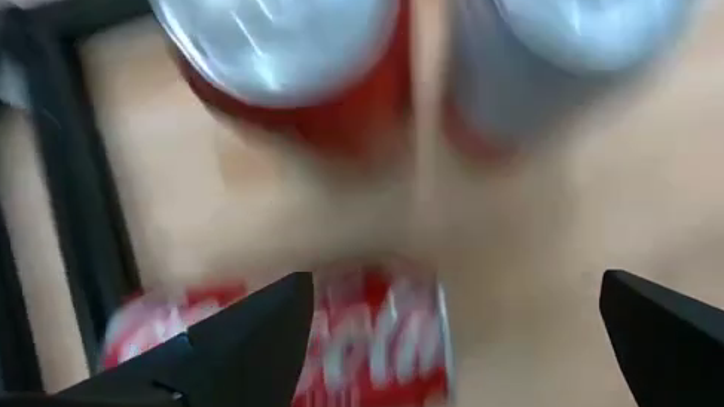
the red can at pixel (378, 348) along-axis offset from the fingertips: 4.2 centimeters
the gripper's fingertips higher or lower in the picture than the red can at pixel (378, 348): higher
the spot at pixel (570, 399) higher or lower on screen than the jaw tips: lower
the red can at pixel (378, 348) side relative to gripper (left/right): left
